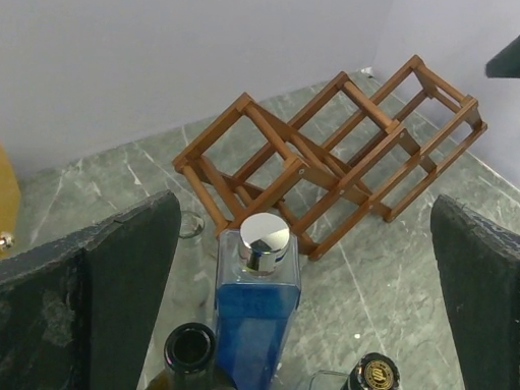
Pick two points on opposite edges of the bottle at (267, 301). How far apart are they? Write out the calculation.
True size ≈ 5.7 cm
Endpoints: (216, 301), (298, 301)
Size in the image = 298 − 216 = 82 px
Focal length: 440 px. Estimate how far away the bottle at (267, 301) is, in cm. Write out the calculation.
Depth = focal length × true size / size in the image = 440 × 5.7 / 82 = 30.6 cm
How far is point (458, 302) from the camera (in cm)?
11.7
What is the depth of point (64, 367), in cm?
8.4
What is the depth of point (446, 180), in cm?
85.5
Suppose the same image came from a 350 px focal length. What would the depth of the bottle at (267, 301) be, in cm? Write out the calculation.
Depth = focal length × true size / size in the image = 350 × 5.7 / 82 = 24.3 cm
